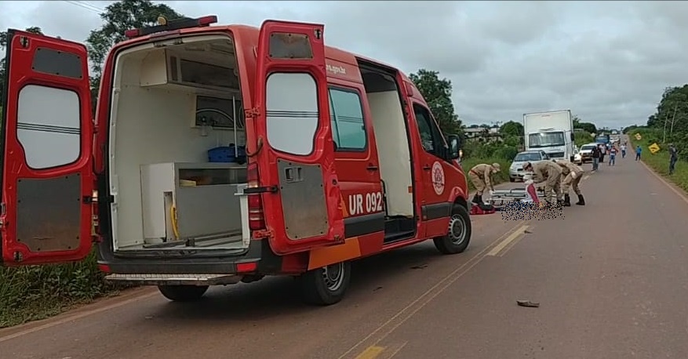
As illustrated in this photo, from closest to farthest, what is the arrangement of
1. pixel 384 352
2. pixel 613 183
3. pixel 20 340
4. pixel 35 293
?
pixel 384 352 < pixel 20 340 < pixel 35 293 < pixel 613 183

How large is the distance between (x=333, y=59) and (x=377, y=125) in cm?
187

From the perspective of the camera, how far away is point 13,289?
727 centimetres

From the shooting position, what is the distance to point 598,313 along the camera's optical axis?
6105mm

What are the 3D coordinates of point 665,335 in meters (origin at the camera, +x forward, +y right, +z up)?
(5.41, 2.63, -1.27)

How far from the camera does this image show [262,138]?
5.59m

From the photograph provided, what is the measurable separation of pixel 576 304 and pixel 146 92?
4.90 metres

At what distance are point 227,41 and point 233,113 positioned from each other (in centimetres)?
231

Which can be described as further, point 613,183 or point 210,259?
point 613,183

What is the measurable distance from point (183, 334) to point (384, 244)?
2689 mm

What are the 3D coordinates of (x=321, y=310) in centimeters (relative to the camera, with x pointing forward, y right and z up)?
(653, -22, -130)

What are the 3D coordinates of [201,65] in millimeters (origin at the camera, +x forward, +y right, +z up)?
(7484, -1613, 1290)

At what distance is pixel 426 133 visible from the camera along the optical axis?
9.02 meters

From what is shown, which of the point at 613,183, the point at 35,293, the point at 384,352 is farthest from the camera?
the point at 613,183

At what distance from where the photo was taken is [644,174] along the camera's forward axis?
34281 mm

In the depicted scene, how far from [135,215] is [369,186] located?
2.49 m

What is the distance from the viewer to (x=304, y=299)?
661 centimetres

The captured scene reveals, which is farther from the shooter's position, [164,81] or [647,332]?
[164,81]

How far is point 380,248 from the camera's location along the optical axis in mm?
7461

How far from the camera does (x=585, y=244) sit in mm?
10344

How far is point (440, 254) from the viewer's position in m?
9.90

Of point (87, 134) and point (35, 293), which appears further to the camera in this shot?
point (35, 293)

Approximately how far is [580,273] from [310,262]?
3.71 metres
